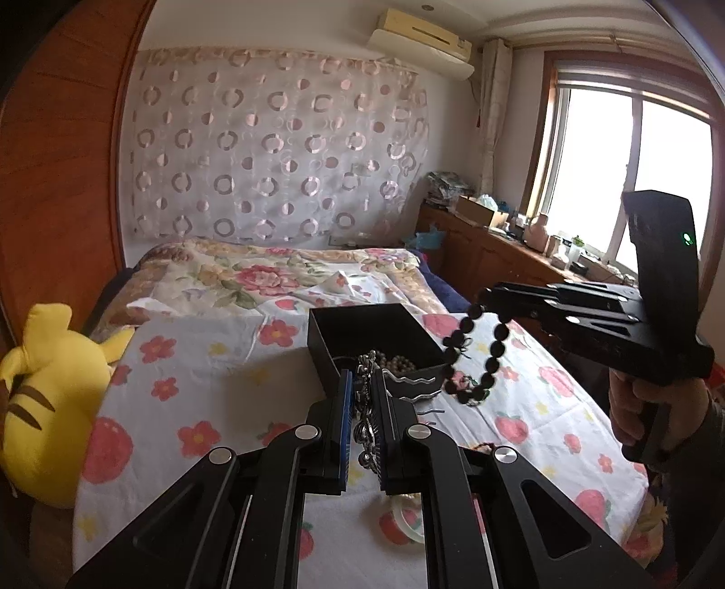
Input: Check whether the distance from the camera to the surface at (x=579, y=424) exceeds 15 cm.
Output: Yep.
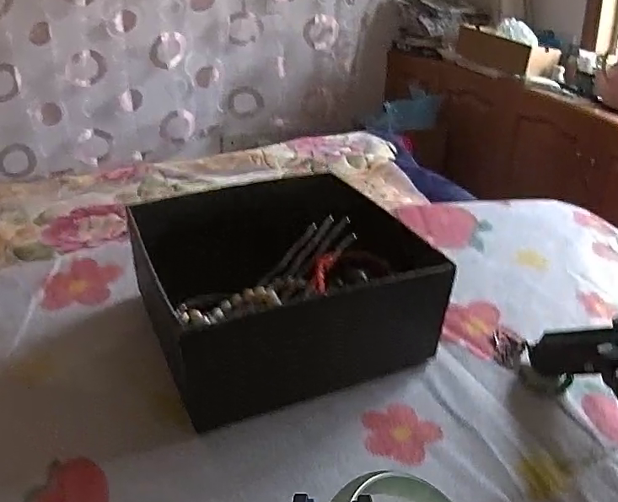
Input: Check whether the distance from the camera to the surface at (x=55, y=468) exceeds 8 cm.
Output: Yep.
